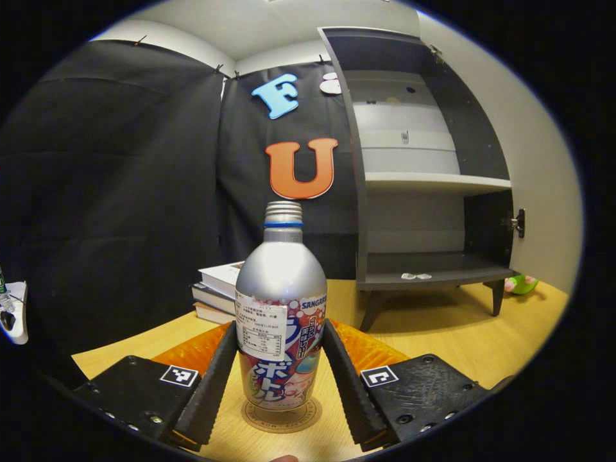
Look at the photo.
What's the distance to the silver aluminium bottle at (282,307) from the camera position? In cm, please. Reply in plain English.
Along the camera's viewing axis, the silver aluminium bottle at (282,307) is 9.6 centimeters out.
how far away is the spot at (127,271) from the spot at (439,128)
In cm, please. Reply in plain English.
The vector from the spot at (439,128) to the spot at (127,271) has a length of 126.0 centimeters.
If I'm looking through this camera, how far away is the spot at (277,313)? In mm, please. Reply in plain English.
The distance between the lens and the spot at (277,313) is 96 millimeters.
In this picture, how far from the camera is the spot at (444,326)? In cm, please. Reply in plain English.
The spot at (444,326) has a depth from the camera of 35.0 centimeters.
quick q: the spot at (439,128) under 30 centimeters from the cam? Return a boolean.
false
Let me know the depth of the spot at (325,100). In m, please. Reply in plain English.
The depth of the spot at (325,100) is 0.795 meters.
